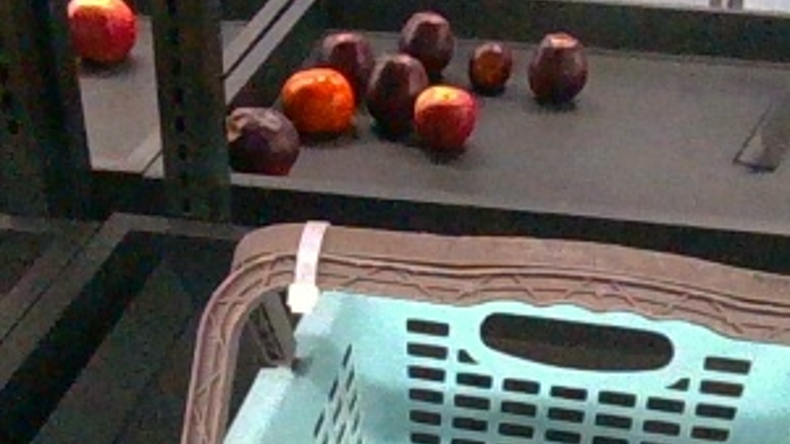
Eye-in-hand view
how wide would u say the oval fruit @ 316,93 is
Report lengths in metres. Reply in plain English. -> Probably around 0.08 meters.
